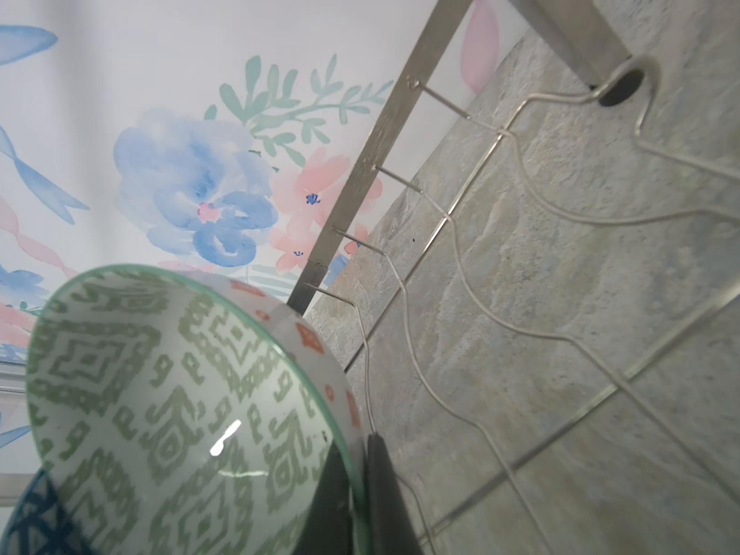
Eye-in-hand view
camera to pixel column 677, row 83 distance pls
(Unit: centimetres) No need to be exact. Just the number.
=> 12
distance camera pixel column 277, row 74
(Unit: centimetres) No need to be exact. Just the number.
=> 21
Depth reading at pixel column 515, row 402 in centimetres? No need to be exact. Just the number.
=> 14
